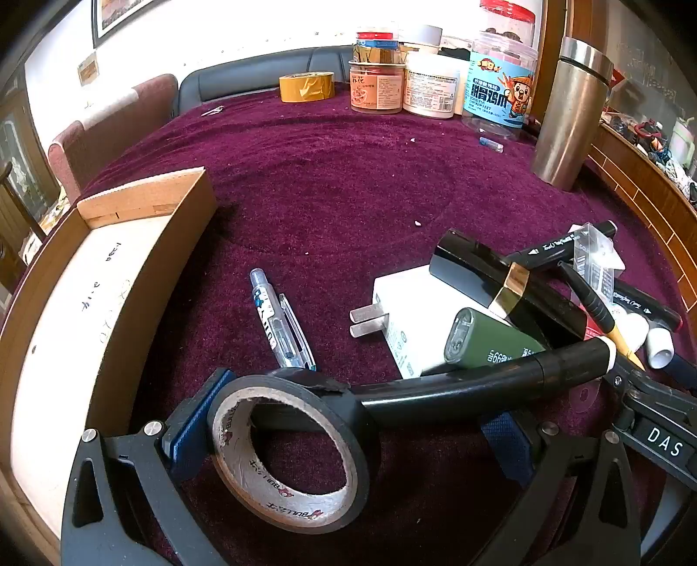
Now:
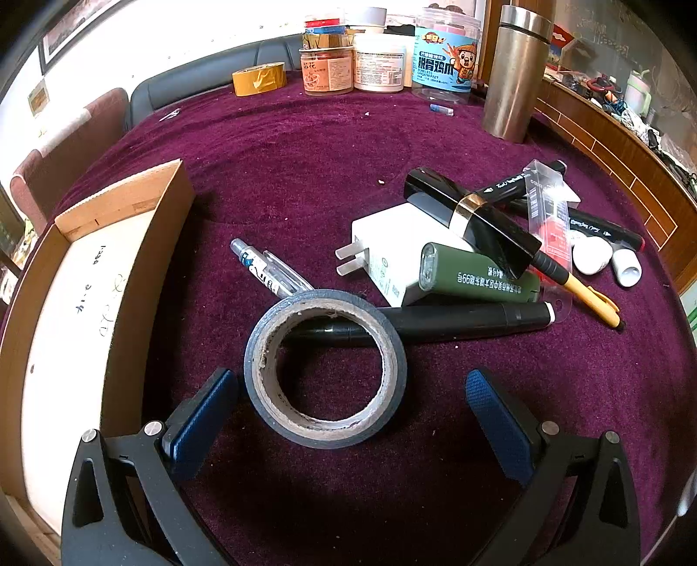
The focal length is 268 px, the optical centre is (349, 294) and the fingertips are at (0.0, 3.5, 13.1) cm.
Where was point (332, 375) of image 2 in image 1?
[324, 445]
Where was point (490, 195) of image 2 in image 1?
[535, 258]
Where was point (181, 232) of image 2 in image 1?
[195, 247]
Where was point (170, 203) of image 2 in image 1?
[185, 215]
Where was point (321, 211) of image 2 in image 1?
[346, 250]
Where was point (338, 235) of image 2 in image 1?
[359, 283]
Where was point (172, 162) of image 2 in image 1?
[196, 169]
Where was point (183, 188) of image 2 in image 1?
[202, 199]
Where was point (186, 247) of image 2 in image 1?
[197, 266]
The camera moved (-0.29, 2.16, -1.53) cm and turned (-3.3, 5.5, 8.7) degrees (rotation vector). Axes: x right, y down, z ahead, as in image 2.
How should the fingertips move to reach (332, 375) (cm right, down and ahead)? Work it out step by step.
Match in image 1: (324, 445)
Lens distortion: too large to triangulate
Estimated depth ≈ 11.2 cm
Right of the camera = (x - centre x) · depth / focal length = (332 - 349) · 11.2 / 268 = -0.7 cm
Down from the camera = (y - centre y) · depth / focal length = (375 - 294) · 11.2 / 268 = 3.4 cm
From the fingertips = (right, down, depth) - fingertips = (-0.7, 3.4, 11.2) - (0.0, 3.5, 13.1) = (-0.7, -0.1, -1.9) cm
Between the fingers? yes
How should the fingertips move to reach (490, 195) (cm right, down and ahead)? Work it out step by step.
Match in image 1: (535, 258)
Lens distortion: too large to triangulate
Estimated depth ≈ 15.0 cm
Right of the camera ≈ 9.2 cm
Down from the camera ≈ -6.5 cm
From the fingertips = (right, down, depth) - fingertips = (9.2, -6.5, 15.0) - (0.0, 3.5, 13.1) = (9.2, -10.0, 1.9) cm
Between the fingers? no
